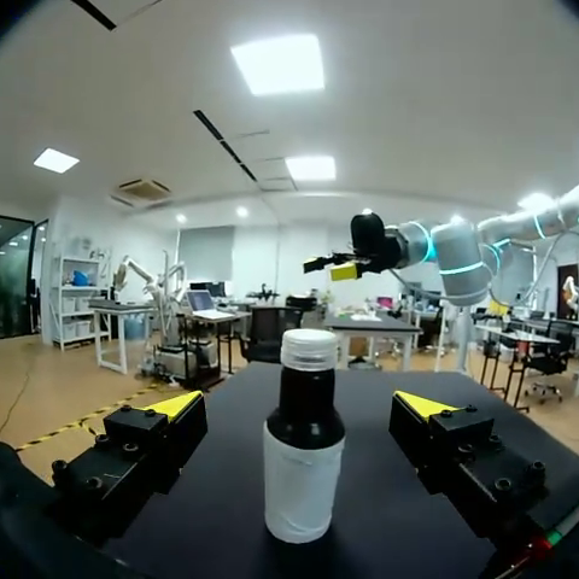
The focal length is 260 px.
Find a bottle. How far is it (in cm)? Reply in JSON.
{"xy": [304, 481], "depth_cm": 14.0}
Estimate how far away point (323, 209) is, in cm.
358.0
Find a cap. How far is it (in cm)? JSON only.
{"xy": [309, 349], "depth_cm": 15.1}
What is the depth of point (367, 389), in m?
0.59
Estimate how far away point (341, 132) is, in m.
1.86
